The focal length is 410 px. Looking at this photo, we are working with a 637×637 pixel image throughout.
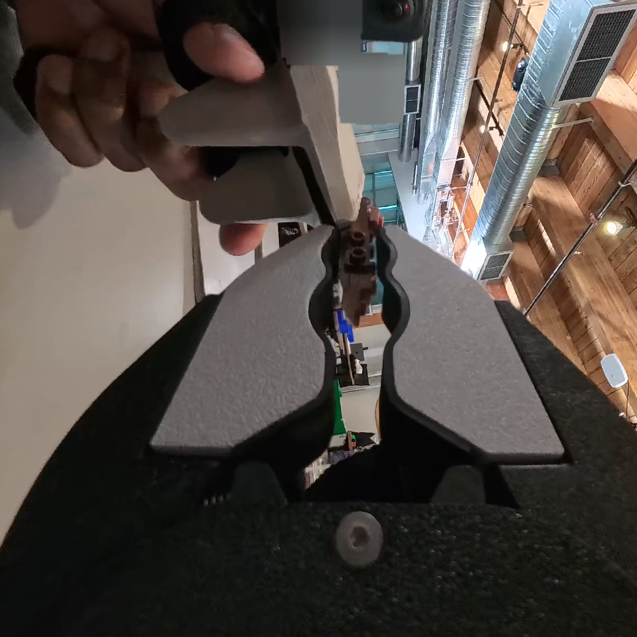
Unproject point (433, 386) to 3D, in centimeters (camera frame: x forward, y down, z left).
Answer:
(7.5, 1.2, -2.1)

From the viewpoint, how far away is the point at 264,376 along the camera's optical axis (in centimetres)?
7.9

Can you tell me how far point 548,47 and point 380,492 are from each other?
319.3 cm

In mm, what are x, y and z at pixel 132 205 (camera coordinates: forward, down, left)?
(270, -76, 120)

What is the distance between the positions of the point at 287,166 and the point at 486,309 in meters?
0.11

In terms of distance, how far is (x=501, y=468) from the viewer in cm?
6.4

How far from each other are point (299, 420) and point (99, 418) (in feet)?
0.11

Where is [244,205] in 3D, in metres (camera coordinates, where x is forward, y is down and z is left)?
(0.162, -0.047, 0.029)

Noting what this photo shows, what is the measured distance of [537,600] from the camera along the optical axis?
4.8cm

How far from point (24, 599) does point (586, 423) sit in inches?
3.19

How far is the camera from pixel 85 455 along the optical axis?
70mm

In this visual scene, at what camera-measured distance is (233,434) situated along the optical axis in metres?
0.07

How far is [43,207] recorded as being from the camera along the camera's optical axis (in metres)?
0.19

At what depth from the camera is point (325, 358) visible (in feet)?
0.27

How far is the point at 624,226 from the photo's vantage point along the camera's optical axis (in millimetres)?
3013

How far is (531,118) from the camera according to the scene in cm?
282.8
